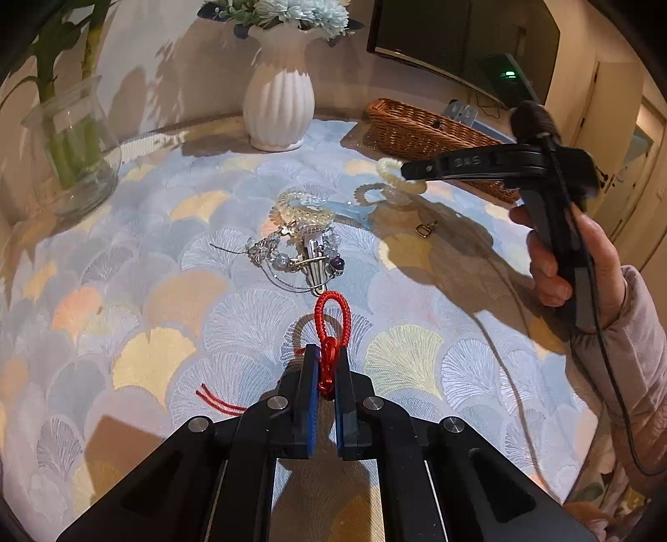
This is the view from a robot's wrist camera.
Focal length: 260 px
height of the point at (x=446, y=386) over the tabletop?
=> ~0.0 cm
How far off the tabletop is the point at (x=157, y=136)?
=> ~3.0 cm
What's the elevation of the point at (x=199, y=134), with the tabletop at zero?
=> ~1.7 cm
